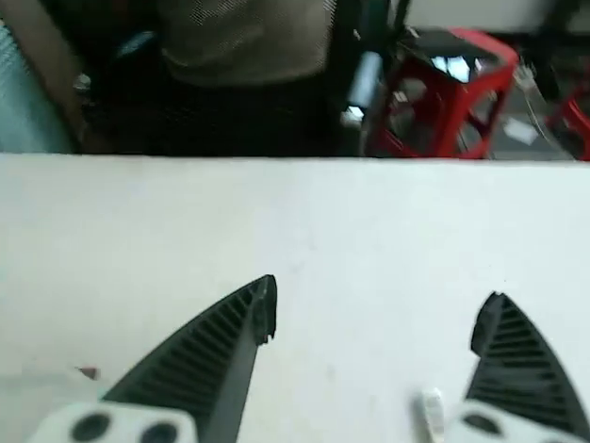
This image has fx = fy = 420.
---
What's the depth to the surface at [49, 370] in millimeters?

332 millimeters

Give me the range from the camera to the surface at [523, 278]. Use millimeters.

396 millimeters

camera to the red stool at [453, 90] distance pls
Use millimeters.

1227 millimeters

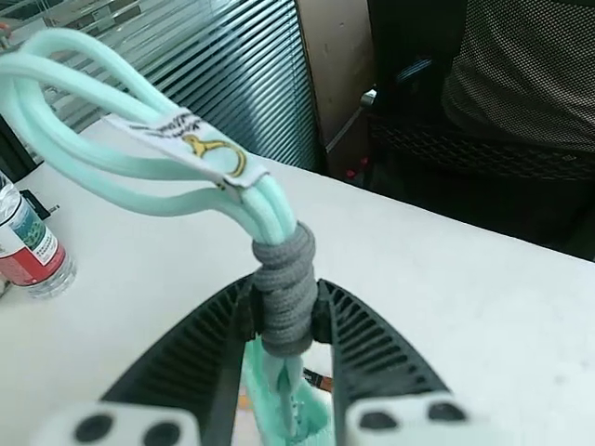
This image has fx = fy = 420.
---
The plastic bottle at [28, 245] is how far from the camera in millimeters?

437 millimeters

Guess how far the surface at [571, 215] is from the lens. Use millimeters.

649 millimeters

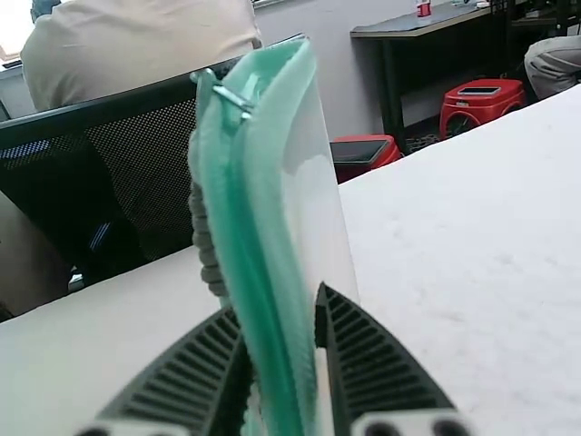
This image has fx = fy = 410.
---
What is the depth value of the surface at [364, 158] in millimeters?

1449 millimeters

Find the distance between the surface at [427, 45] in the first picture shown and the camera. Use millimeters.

1306 millimeters

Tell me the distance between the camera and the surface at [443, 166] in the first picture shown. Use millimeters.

496 millimeters

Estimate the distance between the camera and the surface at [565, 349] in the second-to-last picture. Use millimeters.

413 millimeters

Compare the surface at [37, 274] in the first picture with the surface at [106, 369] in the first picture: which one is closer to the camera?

the surface at [106, 369] in the first picture

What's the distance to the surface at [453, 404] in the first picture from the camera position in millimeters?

322 millimeters

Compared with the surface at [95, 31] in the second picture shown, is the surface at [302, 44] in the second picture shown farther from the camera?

yes

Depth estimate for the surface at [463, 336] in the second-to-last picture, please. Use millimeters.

429 millimeters

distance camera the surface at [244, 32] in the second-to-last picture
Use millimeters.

990 millimeters

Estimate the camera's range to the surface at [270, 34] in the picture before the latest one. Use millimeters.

1054 millimeters

